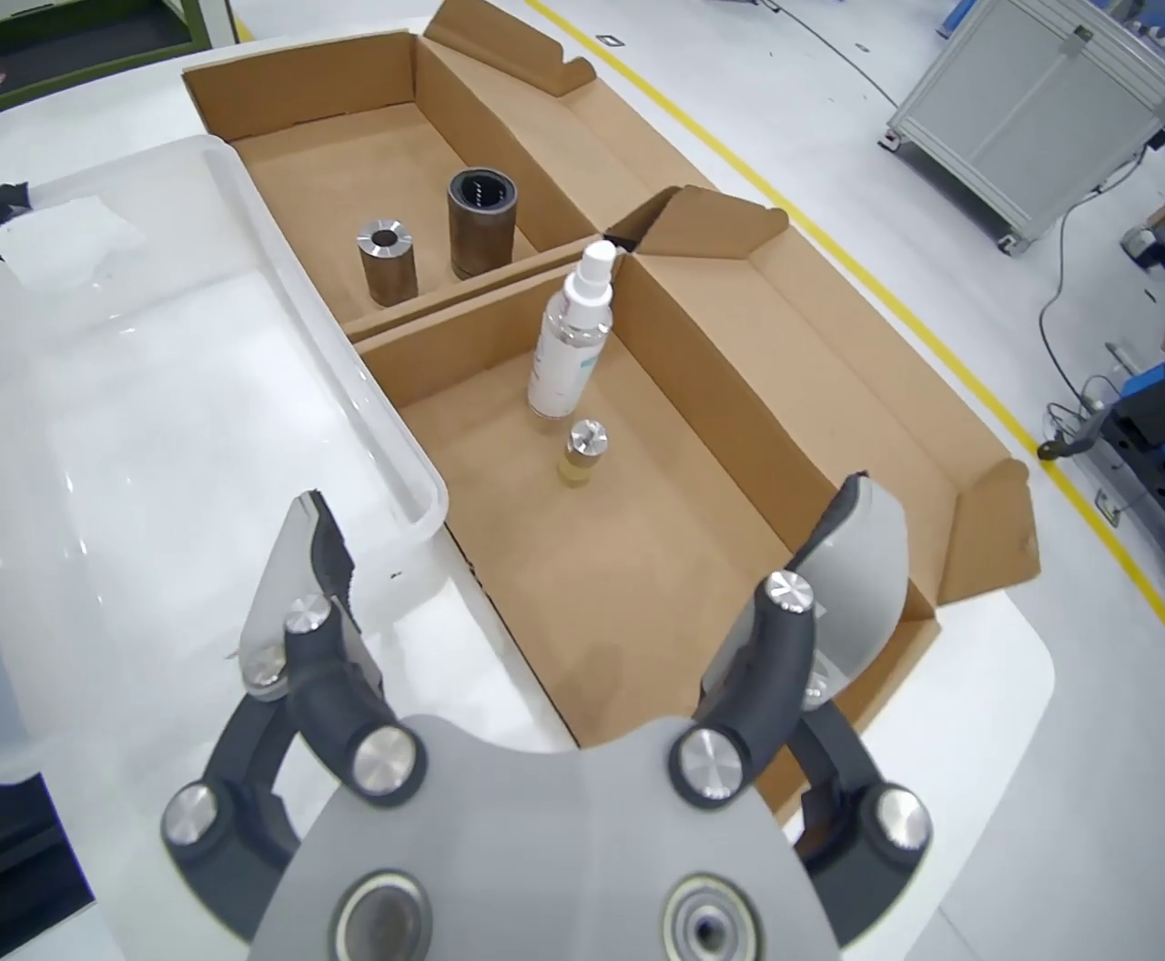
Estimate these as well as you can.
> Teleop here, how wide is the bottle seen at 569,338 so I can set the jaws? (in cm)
about 4.0 centimetres
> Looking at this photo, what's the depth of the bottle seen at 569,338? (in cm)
about 25.3 centimetres
